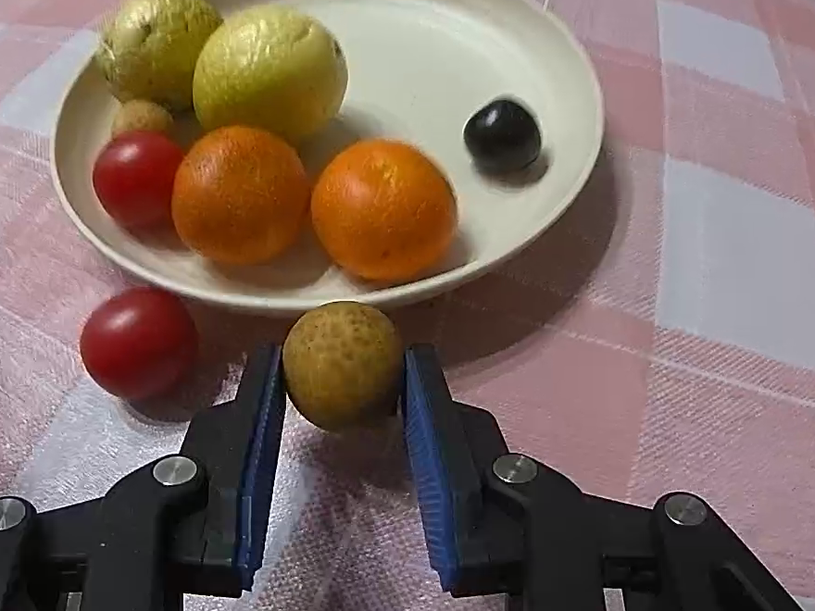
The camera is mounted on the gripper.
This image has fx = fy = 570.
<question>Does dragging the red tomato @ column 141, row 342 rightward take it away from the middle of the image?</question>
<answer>no</answer>
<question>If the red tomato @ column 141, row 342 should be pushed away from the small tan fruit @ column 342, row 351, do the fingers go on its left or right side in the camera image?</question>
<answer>right</answer>
